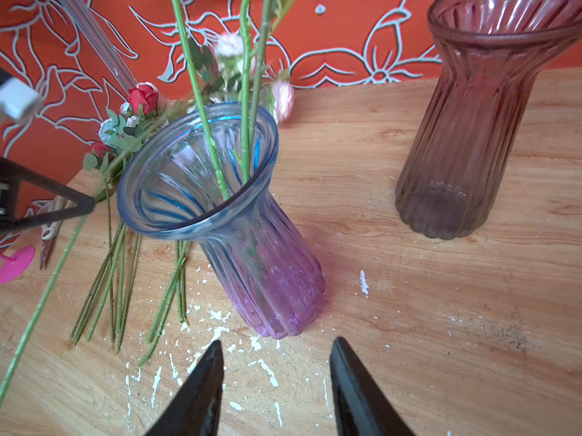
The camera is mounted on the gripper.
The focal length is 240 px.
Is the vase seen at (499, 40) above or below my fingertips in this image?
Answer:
above
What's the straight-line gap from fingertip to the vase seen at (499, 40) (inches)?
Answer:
8.0
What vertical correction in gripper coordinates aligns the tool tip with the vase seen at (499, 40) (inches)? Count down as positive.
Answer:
-4.3
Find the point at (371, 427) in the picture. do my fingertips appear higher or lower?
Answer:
higher
